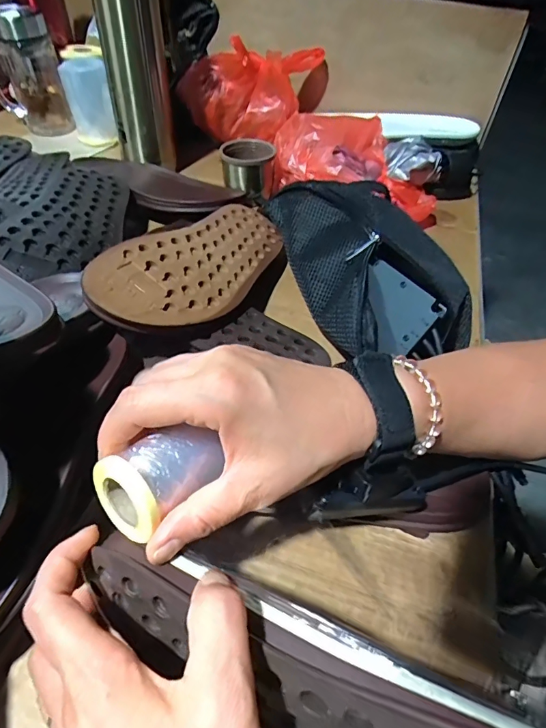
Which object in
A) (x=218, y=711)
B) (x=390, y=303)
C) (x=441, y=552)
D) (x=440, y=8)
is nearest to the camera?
(x=218, y=711)

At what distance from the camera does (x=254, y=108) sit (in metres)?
0.642

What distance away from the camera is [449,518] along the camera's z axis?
289 millimetres

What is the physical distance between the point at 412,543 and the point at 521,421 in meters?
0.108

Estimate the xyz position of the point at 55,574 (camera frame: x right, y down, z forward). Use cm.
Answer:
(-9.7, 9.4, 19.1)

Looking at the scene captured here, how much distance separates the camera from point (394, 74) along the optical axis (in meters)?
0.678

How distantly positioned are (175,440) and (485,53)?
2.413 feet

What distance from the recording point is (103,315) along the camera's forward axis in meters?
0.310

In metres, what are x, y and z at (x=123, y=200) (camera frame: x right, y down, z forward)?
(-0.170, -0.186, 0.488)

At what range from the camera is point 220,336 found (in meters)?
0.354

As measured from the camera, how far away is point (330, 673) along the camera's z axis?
0.169 metres

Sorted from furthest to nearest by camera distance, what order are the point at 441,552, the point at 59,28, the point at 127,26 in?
the point at 59,28
the point at 127,26
the point at 441,552

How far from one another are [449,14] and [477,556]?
66.5cm

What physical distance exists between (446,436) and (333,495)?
0.244ft

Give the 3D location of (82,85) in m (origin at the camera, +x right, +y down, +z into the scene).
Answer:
(-0.276, -0.404, 0.625)

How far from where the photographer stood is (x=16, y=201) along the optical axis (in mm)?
472

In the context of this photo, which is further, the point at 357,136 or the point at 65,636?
the point at 357,136

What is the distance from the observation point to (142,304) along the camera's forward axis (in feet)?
1.048

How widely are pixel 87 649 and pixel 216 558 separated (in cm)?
10.6

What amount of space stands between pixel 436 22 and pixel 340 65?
155 mm

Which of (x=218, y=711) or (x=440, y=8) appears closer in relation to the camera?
(x=218, y=711)

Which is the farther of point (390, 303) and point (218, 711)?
point (390, 303)

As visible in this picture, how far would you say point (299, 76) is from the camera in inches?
27.59
